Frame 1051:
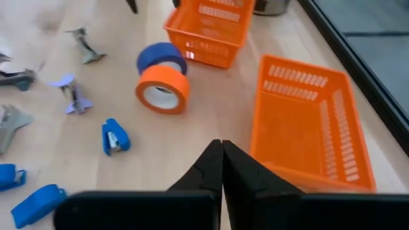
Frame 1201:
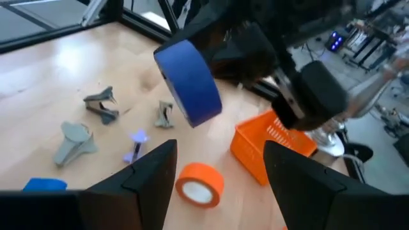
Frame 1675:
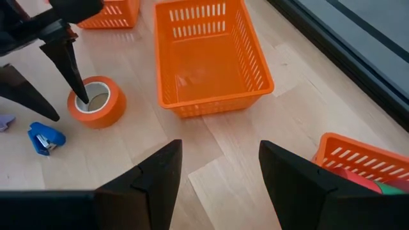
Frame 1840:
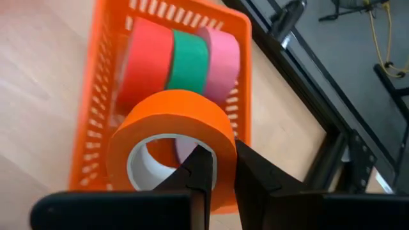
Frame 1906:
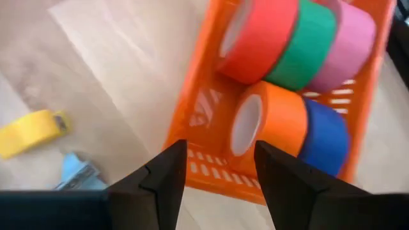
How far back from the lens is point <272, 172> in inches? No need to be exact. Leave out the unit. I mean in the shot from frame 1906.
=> 3
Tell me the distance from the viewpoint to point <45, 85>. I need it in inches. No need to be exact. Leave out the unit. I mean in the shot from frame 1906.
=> 6
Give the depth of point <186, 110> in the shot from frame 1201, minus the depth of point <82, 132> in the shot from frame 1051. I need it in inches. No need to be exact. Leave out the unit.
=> -4
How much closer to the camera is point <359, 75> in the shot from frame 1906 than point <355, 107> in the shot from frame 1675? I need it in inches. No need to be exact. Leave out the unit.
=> 5
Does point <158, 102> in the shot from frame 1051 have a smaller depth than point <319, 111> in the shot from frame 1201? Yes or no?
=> No.
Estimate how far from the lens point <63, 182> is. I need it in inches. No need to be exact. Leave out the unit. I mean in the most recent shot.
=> 5
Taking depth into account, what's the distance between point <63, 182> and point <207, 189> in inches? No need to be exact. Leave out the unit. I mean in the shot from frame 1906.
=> 4
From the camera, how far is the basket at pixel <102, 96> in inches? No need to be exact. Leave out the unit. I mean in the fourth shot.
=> 6
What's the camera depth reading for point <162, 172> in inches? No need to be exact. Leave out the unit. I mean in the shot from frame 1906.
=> 3
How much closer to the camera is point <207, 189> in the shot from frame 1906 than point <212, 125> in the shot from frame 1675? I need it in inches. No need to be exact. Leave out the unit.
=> 5
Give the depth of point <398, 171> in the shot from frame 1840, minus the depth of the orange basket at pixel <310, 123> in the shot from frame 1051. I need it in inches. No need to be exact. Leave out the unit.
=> 67
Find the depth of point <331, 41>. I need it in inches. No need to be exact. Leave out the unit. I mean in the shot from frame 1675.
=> 11
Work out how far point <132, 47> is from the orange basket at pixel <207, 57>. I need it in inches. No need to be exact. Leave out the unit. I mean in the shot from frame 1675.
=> 4
